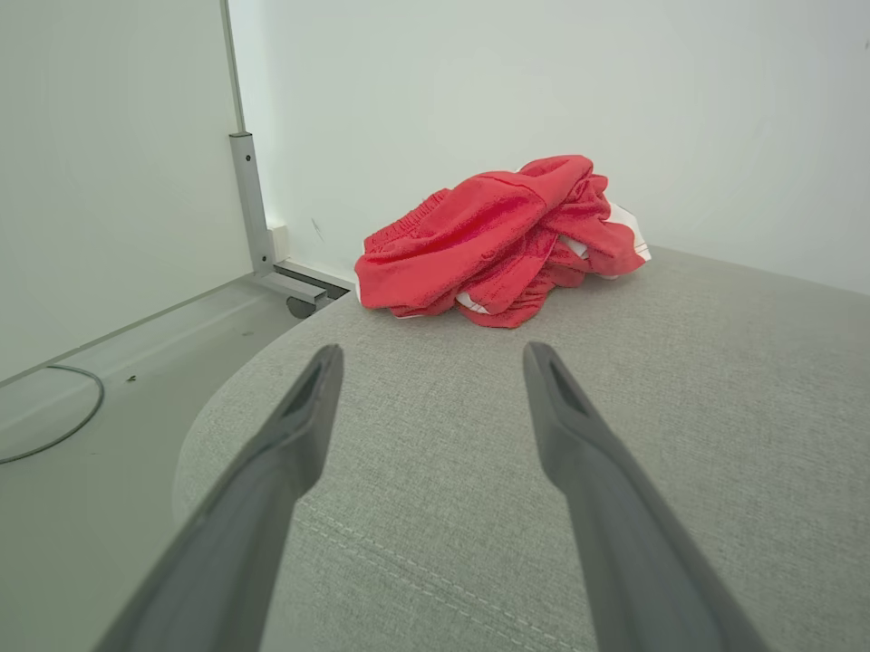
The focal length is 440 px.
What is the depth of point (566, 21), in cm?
63.8
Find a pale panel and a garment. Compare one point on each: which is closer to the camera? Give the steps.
Pale panel: at (30, 182), depth ~ 63.8 cm
Garment: at (500, 239), depth ~ 31.9 cm
Compare the depths: 31.9 < 63.8
Closer: garment
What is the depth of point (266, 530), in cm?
7.1
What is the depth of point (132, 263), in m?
0.82
